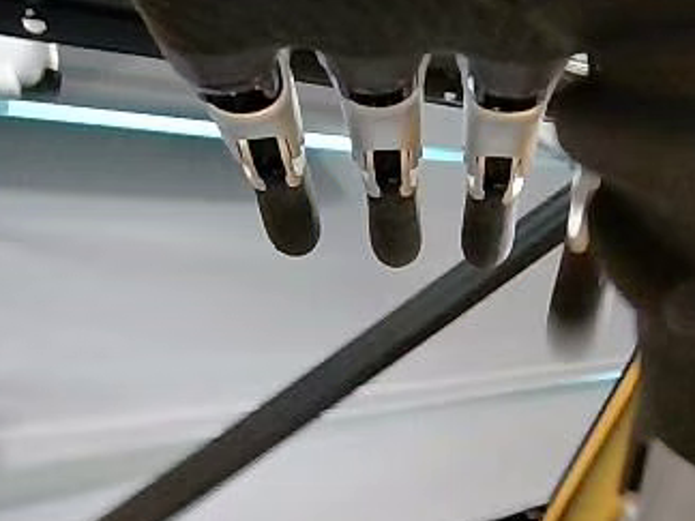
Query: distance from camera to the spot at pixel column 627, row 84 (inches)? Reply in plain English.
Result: The spot at pixel column 627, row 84 has a depth from the camera of 2.5 in.
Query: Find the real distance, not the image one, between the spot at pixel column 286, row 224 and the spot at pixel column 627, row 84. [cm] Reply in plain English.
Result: Taking depth into account, the spot at pixel column 286, row 224 and the spot at pixel column 627, row 84 are 12.2 cm apart.
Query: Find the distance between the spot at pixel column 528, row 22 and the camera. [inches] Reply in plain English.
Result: Along the camera's viewing axis, the spot at pixel column 528, row 22 is 2.8 in out.
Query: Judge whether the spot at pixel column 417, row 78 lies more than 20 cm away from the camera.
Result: No.
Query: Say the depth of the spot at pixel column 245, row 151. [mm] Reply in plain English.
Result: Measured from the camera, the spot at pixel column 245, row 151 is 145 mm away.
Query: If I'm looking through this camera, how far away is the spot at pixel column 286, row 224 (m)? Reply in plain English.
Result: From where the picture was taken, the spot at pixel column 286, row 224 is about 0.177 m away.
